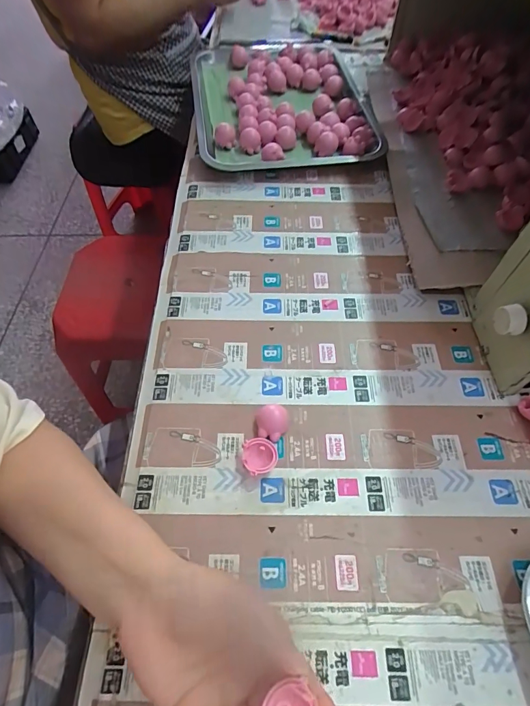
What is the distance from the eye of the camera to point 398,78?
2.075ft

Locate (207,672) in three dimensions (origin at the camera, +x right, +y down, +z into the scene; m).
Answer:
(-0.032, 0.179, 0.216)

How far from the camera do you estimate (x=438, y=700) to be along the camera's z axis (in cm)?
25.2

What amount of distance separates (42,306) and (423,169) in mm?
1299

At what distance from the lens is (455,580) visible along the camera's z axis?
11.33 inches

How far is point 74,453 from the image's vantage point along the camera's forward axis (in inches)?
12.23

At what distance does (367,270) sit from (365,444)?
20.3 cm

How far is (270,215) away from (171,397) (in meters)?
0.263

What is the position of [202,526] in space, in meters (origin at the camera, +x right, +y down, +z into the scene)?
(-0.050, 0.139, 0.308)

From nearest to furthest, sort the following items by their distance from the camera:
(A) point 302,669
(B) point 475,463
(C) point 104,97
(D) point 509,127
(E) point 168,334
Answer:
(A) point 302,669
(B) point 475,463
(E) point 168,334
(D) point 509,127
(C) point 104,97

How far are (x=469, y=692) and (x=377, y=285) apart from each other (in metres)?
0.349

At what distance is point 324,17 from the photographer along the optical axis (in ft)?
2.303

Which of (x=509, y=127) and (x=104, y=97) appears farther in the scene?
(x=104, y=97)

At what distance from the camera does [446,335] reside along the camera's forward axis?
39.8cm

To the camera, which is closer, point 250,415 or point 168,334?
point 250,415

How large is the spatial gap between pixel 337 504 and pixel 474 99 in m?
0.554

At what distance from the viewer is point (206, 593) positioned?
22.6cm

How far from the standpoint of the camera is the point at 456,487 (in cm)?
32.2

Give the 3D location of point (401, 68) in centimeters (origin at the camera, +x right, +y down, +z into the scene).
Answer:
(22.2, -46.4, 62.9)

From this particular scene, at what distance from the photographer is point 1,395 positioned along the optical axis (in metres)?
0.315

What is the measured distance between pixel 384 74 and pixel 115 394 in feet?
3.458

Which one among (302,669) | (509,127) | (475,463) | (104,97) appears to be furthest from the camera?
(104,97)

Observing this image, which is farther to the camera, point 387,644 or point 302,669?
point 387,644
